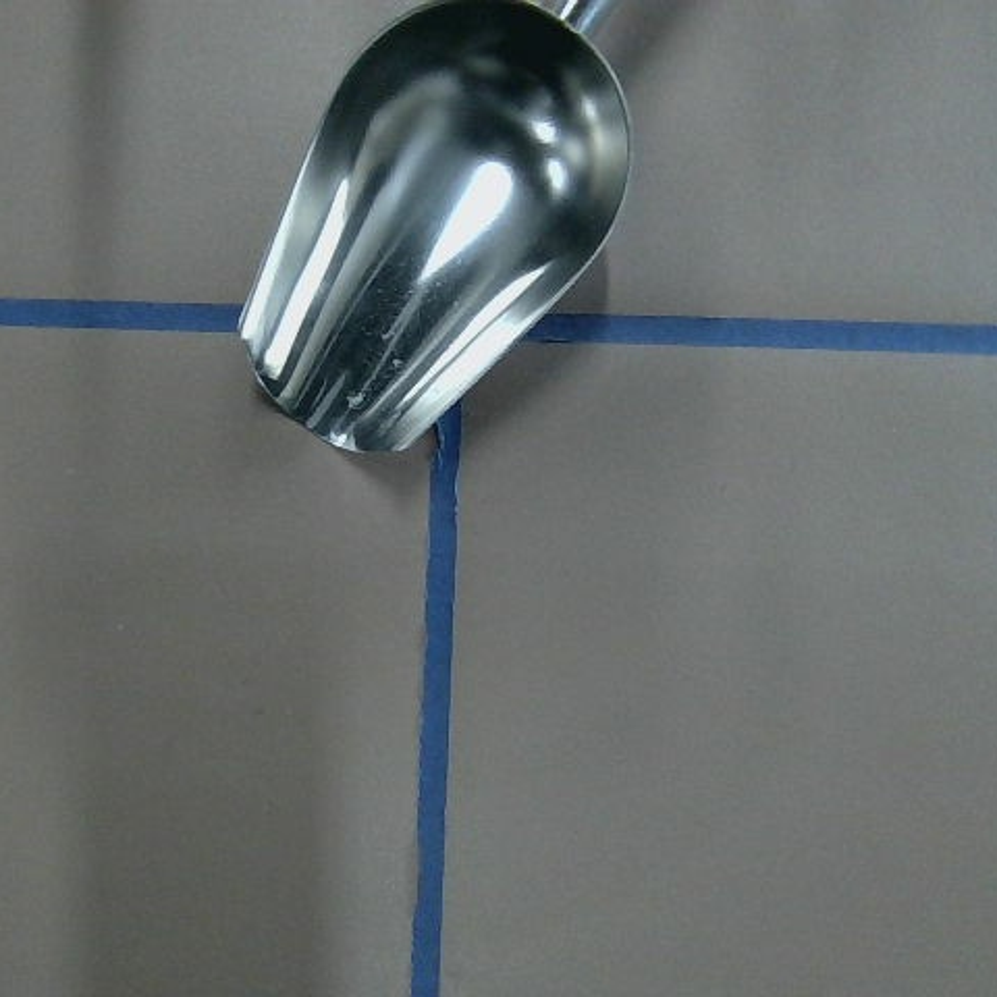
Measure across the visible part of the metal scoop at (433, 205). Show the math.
Actual size: about 9.5 cm
Edge pixels: (308, 152), (583, 269)
Apparent size = sqrt((583 - 308)^2 + (269 - 152)^2) = 299 px
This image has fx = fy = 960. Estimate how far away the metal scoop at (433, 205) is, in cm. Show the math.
Distance = focal length * actual size / apparent size = 960 * 9.5 / 299 = 30.5 cm
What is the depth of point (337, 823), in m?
0.34
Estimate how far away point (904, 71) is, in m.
0.33
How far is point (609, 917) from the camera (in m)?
0.33
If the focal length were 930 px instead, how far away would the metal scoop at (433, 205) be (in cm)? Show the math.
Distance = focal length * actual size / apparent size = 930 * 9.5 / 299 = 29.5 cm
